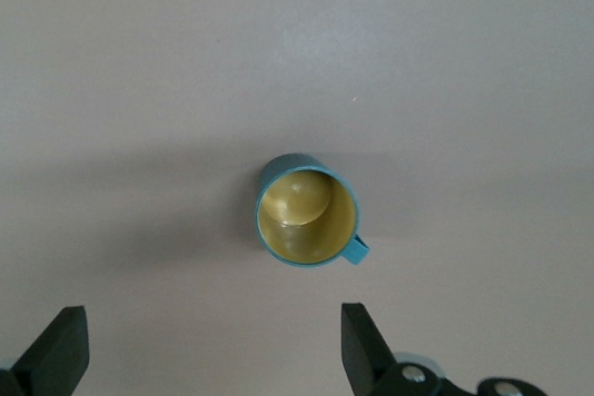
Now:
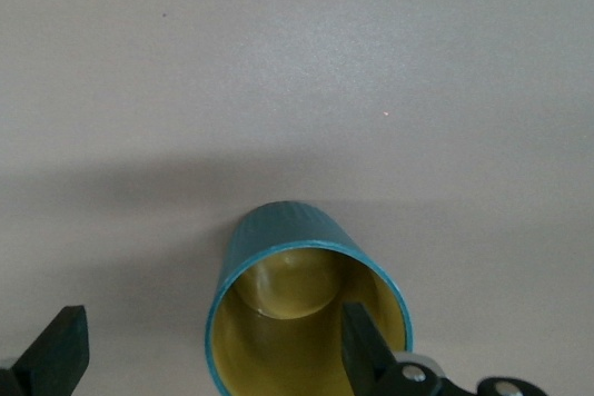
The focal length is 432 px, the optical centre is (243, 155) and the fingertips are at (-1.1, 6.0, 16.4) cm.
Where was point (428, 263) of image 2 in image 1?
[381, 189]
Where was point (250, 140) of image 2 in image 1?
[270, 117]
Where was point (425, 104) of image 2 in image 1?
[380, 92]
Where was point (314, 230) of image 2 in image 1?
[311, 162]
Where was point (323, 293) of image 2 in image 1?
[317, 207]
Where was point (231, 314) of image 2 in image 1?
[265, 221]
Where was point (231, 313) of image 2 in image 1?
[265, 220]
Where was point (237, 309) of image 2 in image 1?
[265, 216]
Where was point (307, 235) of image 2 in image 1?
[307, 164]
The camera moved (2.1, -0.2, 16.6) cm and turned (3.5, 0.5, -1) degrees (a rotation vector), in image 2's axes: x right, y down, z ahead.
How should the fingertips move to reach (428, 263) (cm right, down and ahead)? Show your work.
Match in image 1: (381, 189)
Lens distortion: small
Without the rotation = (381, 189) rotated by (-3.5, -0.5, 1) degrees = (377, 218)
Parallax in x = 377 − 428 = -51 px
Pixels from centre = 377 − 243 = 134 px
Depth = (focal length × move right − pixels from centre × move ahead) / parallax = (432 × 2.1 − 134 × 16.6) / (-51) = (907.2 − 2224.4) / (-51) = -1317.2 / (-51) = 25.8 cm
Right of the camera = (x − centre x) × depth / focal length = (428 − 243) × 25.8 / 432 = 11.0 cm
Down from the camera = (y − centre y) × depth / focal length = (263 − 155) × 25.8 / 432 = 6.5 cm
From the fingertips = (right, down, depth) − fingertips = (11.0, 6.5, 25.8) − (-1.1, 6.0, 16.4) = (12.1, 0.5, 9.4) cm
Would closing now pinch that exact spot? no
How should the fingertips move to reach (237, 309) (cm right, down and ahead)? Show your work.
Match in image 1: (265, 216)
Lens distortion: small
Without the rotation = (265, 216) rotated by (-3.5, -0.5, 1) degrees = (260, 244)
Parallax in y = 244 − 309 = -65 px
Pixels from centre = 244 − 155 = 89 px
Depth = (focal length × move down − pixels from centre × move ahead) / parallax = (432 × (-0.2) − 89 × 16.6) / (-65) = (-86.4 − 1477.4) / (-65) = -1563.8 / (-65) = 24.1 cm
Right of the camera = (x − centre x) × depth / focal length = (237 − 243) × 24.1 / 432 = -0.3 cm
Down from the camera = (y − centre y) × depth / focal length = (309 − 155) × 24.1 / 432 = 8.6 cm
From the fingertips = (right, down, depth) − fingertips = (-0.3, 8.6, 24.1) − (-1.1, 6.0, 16.4) = (0.8, 2.6, 7.7) cm
Would closing now pinch that exact spot? no
